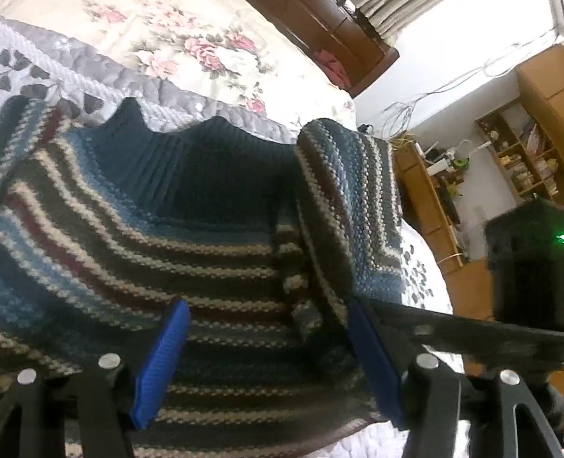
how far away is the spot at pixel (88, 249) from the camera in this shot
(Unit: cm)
Roughly 15.3 cm from the viewpoint.

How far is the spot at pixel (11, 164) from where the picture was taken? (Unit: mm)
Approximately 119 mm.

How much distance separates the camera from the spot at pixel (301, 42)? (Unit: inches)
Roughly 57.9 in.

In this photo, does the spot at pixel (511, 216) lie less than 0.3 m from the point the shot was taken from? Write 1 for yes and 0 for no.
1

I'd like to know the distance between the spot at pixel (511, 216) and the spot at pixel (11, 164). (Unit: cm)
Around 30.7 cm, point to point.

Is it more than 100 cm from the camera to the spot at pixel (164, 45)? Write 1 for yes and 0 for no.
0

